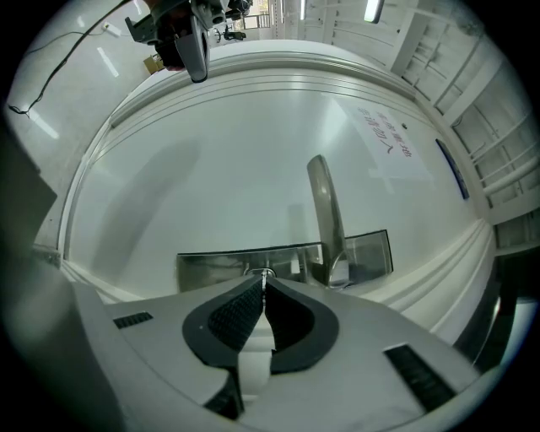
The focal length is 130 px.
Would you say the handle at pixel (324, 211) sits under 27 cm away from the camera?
Yes
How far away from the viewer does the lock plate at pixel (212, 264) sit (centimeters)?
16.3 cm
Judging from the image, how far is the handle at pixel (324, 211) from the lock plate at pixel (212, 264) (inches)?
6.3 in
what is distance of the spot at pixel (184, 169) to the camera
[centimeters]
21.8 cm
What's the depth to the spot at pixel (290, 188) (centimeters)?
19.7 cm
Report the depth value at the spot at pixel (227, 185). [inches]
8.0 in
